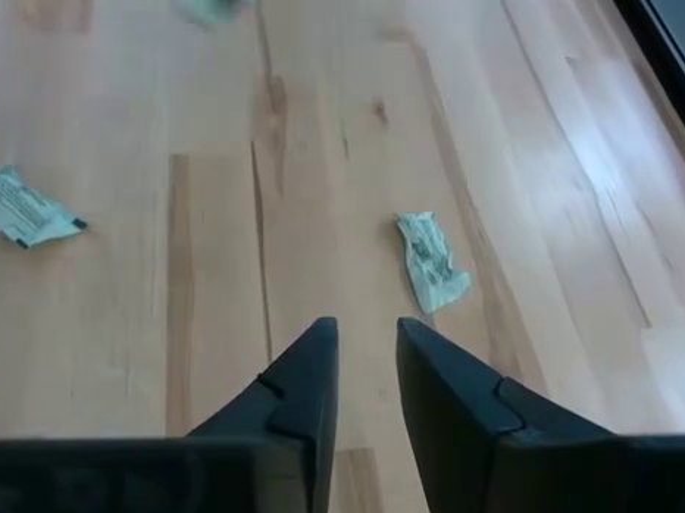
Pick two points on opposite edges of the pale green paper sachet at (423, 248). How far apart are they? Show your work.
Physical size ≈ 5.4 cm
Edges: (406, 213), (450, 301)
Apparent size = √((450 − 406)² + (301 − 213)²) = 98 px
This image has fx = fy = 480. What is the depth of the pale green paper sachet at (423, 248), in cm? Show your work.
Distance = focal length × physical size / apparent size = 480 × 5.4 / 98 = 26.4 cm
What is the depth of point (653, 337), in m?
0.282
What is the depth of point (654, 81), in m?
0.411
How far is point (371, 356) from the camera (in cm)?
23.0
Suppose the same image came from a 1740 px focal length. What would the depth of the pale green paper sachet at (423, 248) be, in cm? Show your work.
Distance = focal length × physical size / apparent size = 1740 × 5.4 / 98 = 95.9 cm
